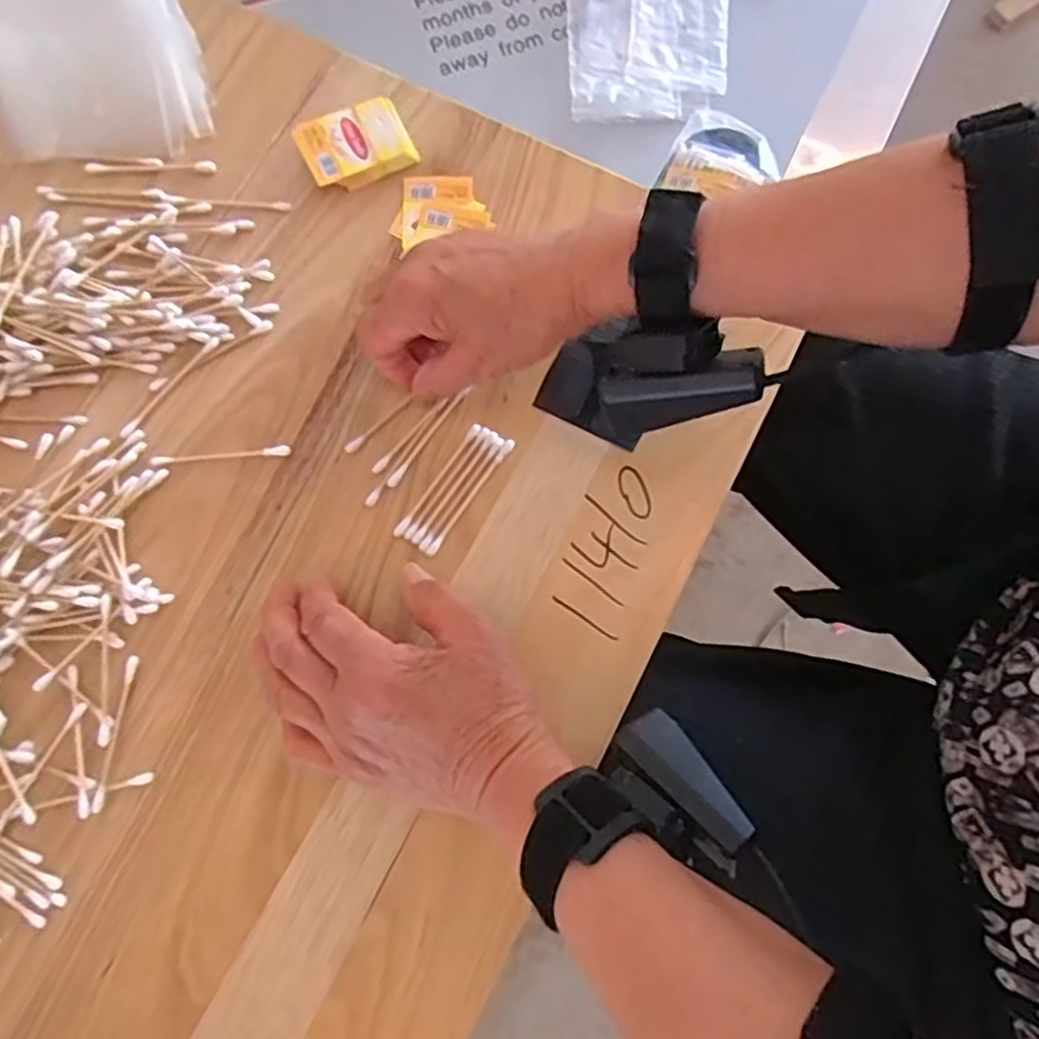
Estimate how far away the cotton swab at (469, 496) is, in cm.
38.6
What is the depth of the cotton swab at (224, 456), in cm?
39.1
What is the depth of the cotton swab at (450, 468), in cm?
38.7
